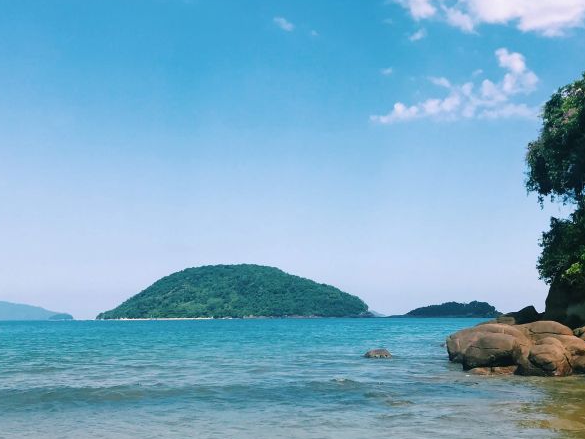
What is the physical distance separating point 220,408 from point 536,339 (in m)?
15.2

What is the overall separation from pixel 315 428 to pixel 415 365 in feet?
53.7

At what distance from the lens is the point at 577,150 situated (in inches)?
1133

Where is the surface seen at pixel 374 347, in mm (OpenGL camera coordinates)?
(5905, -9153, -45726)

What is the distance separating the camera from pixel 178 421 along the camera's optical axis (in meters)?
13.6

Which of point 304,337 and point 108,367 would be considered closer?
point 108,367

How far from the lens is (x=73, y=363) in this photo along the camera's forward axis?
30890 millimetres

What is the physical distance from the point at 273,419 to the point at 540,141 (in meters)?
27.1

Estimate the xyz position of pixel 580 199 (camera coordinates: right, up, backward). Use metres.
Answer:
(15.67, 1.08, -34.09)

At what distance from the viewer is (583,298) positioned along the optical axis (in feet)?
101

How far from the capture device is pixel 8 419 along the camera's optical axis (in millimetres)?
14262

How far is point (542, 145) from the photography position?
34.2 m

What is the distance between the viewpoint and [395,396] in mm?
17315

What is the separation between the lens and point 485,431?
1165cm

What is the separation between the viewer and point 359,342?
53508mm

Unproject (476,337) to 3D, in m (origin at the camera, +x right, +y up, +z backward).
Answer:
(7.26, -4.65, -24.94)

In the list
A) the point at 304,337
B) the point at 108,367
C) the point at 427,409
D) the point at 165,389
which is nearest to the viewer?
the point at 427,409

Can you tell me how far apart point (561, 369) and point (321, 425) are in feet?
38.9

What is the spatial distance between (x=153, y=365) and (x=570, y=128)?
22.1m

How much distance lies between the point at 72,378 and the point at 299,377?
8.04 metres

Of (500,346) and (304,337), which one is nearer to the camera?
(500,346)

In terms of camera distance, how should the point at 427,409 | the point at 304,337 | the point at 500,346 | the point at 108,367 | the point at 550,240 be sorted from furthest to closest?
the point at 304,337, the point at 550,240, the point at 108,367, the point at 500,346, the point at 427,409

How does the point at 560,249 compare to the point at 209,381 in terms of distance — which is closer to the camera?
the point at 209,381
